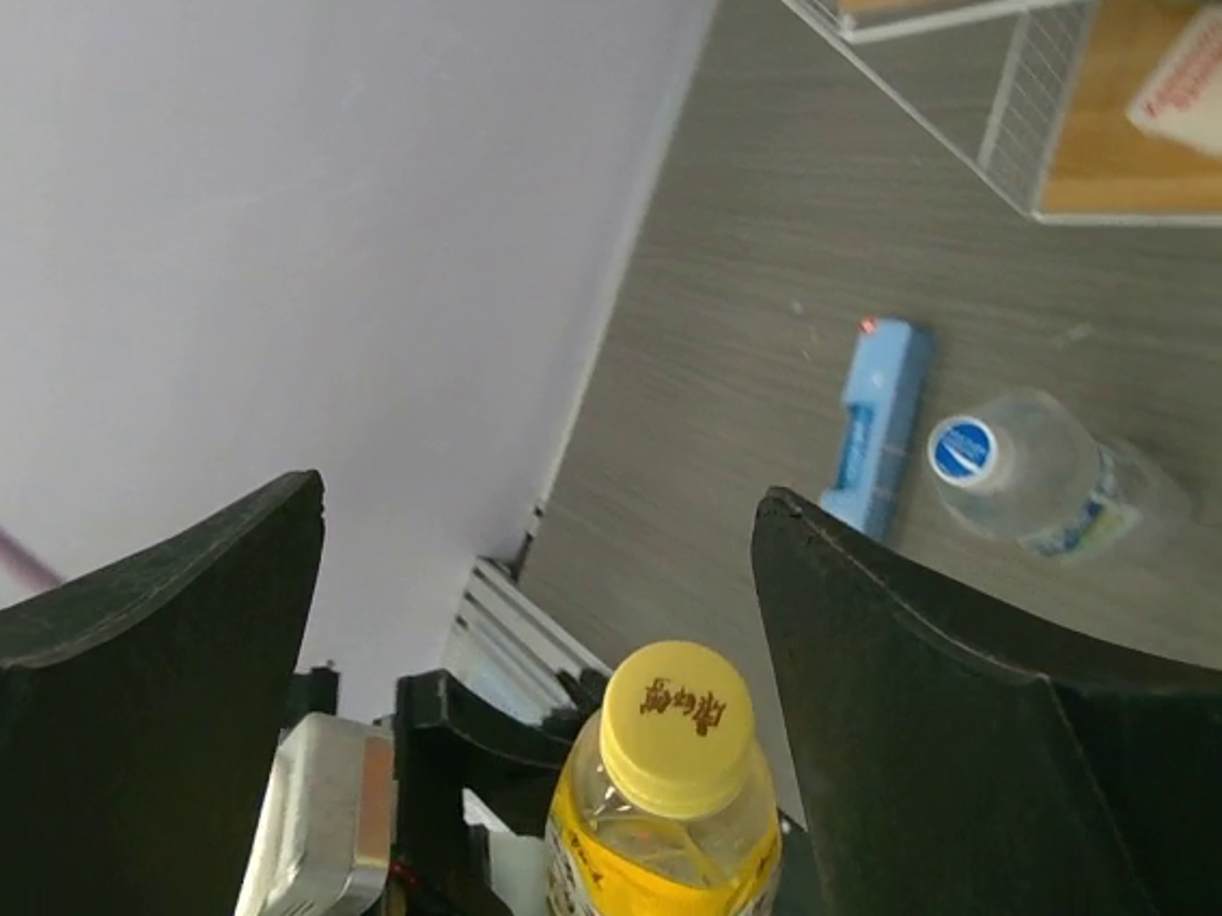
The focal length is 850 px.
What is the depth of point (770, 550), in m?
0.137
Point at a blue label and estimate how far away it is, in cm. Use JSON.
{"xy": [964, 445], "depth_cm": 35.5}
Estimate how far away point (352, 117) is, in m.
0.731
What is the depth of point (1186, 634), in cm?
44.1
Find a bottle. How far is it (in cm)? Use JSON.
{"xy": [1022, 470], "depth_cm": 35.3}
